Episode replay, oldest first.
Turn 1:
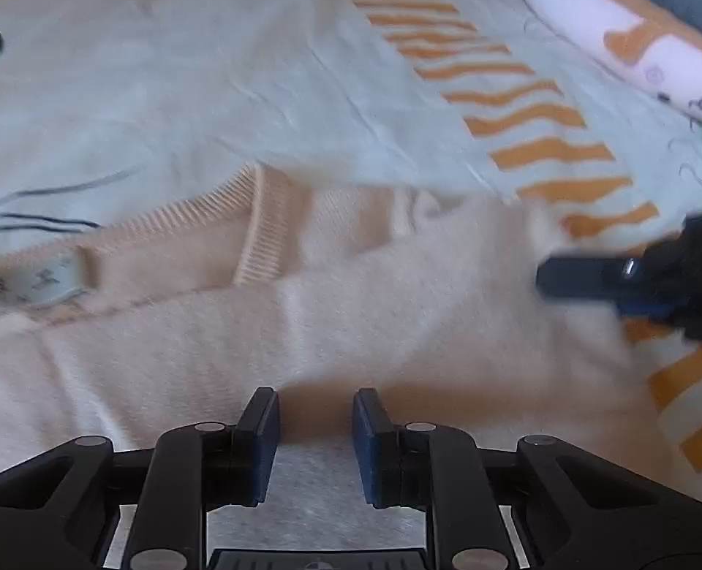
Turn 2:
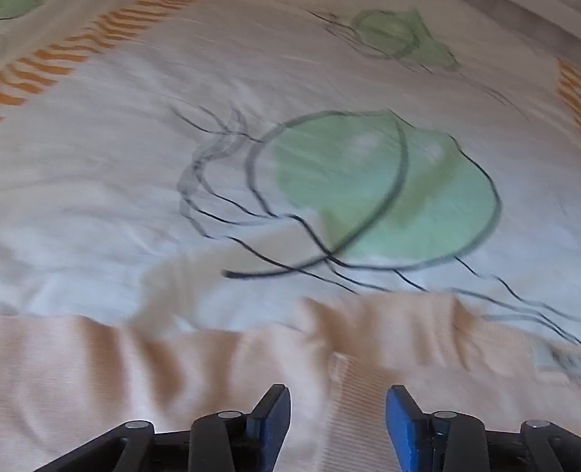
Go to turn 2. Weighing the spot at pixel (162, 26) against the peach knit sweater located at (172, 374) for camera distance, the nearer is the peach knit sweater located at (172, 374).
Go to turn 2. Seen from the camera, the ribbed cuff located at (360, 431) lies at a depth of 0.187 metres.
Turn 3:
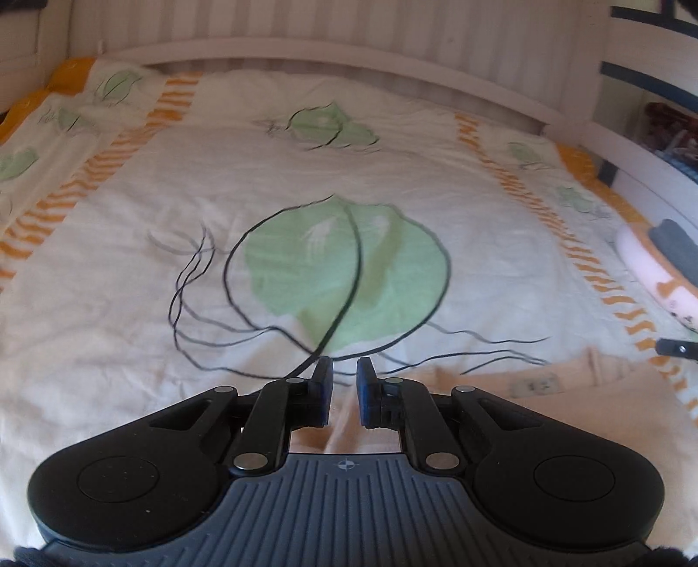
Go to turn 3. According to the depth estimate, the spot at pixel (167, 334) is 0.224 metres from the camera.
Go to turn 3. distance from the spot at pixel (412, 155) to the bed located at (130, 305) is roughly 0.610 metres
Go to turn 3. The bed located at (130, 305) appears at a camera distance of 0.237 metres.
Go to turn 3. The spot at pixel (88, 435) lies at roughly 0.143 metres from the camera.
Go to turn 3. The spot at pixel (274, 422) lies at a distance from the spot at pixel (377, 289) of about 0.230 metres.
